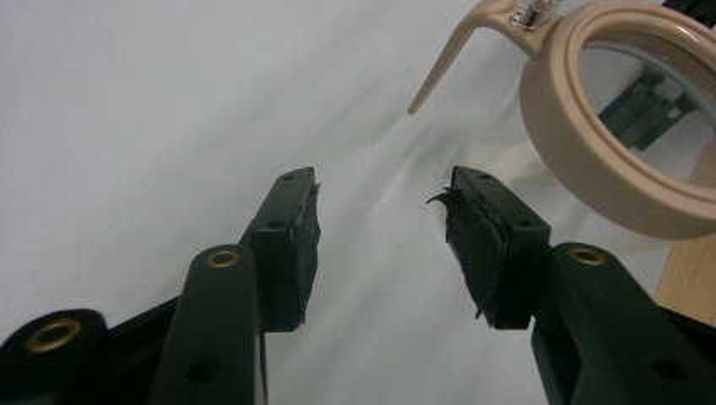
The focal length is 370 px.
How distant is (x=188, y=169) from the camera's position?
172mm

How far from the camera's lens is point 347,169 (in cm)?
18.6

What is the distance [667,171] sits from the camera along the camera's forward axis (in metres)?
0.224

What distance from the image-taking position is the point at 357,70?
8.34 inches

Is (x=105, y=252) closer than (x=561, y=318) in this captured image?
No

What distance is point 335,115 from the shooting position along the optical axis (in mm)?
197

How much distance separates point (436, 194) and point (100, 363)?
15.7cm

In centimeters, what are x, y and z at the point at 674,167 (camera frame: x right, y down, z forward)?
(19.7, -2.2, 22.7)

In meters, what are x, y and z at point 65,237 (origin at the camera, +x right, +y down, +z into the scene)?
(-0.122, 0.014, 0.151)

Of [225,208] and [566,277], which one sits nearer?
[566,277]

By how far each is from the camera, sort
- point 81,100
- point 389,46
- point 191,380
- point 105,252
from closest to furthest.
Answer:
point 191,380
point 105,252
point 81,100
point 389,46

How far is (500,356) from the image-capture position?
0.534 feet

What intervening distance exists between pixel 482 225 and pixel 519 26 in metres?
0.072

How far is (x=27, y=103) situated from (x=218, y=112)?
0.085 metres

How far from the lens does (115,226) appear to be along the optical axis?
0.512ft

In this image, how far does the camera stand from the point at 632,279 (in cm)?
6.6

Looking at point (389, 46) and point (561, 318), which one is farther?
point (389, 46)

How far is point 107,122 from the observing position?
174 mm

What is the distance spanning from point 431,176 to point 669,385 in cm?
15.0

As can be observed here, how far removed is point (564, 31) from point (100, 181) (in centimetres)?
19.0

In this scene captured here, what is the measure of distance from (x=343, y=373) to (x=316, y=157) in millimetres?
101

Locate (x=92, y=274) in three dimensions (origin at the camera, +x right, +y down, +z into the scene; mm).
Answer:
(-108, 29, 147)

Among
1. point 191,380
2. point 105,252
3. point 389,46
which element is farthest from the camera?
point 389,46
